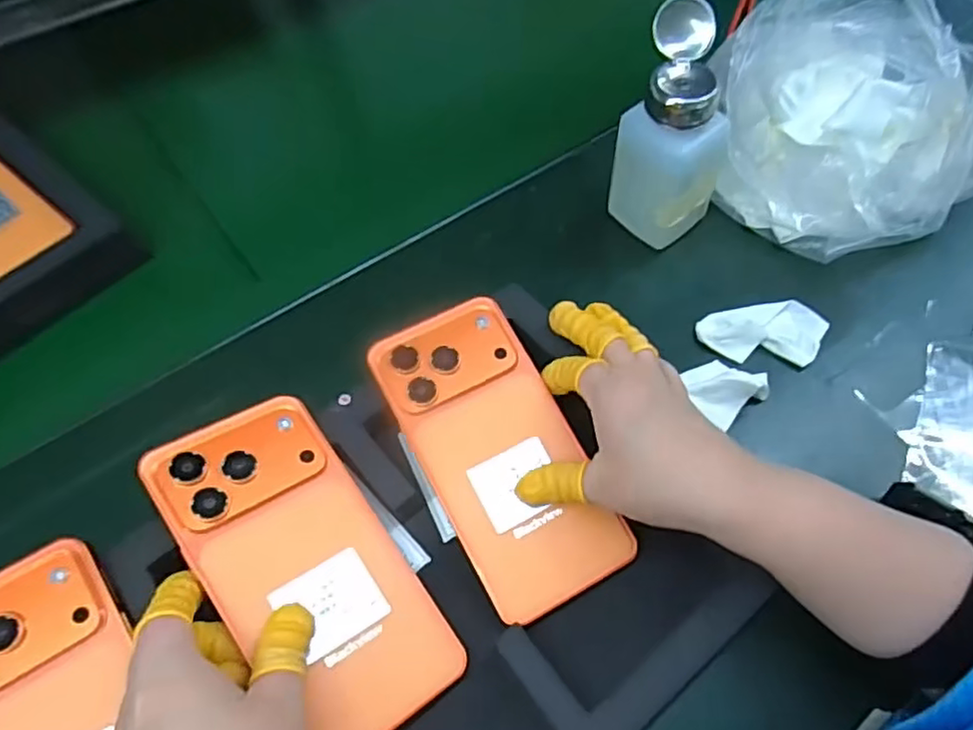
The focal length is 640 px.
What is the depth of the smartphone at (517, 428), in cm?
32.8
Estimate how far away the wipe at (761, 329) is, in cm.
39.4
